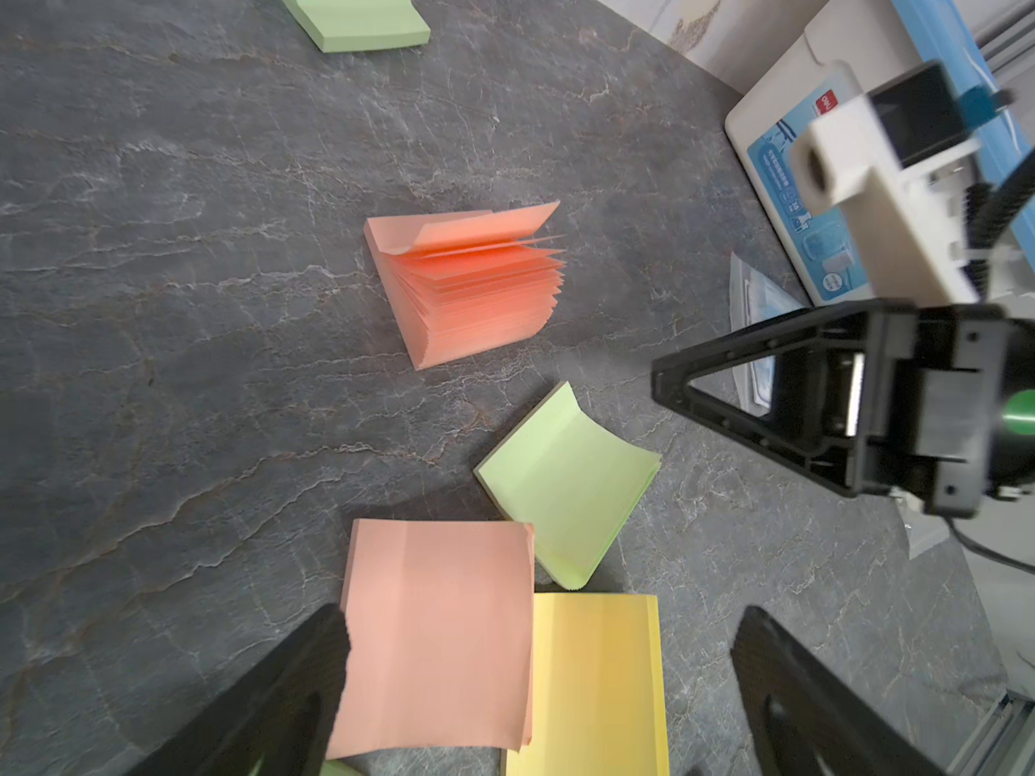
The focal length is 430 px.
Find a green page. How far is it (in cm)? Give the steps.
Pixel: (566, 478)
Opposite edges: (506, 438), (620, 527)
Span in pixels = √((620 - 506)² + (527 - 438)²) = 145 px
Actual span ≈ 7.3 cm
Distance = focal length · actual span / span in pixels = 430 · 7.3 / 145 = 21.6 cm
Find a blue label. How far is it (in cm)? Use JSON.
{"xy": [820, 238], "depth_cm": 45.5}
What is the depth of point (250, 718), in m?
0.07
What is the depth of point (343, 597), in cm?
17.0
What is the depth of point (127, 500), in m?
0.15
